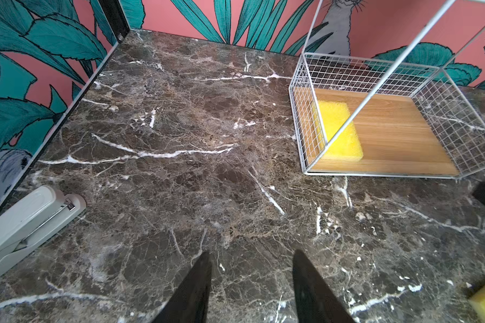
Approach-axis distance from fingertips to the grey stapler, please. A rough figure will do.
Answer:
~9 cm
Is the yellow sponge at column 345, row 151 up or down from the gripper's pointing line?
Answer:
Down
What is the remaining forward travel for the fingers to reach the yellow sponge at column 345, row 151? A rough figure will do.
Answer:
~21 cm
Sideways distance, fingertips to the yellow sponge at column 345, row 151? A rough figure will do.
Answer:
16 cm to the right
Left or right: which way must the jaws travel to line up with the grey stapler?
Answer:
Left
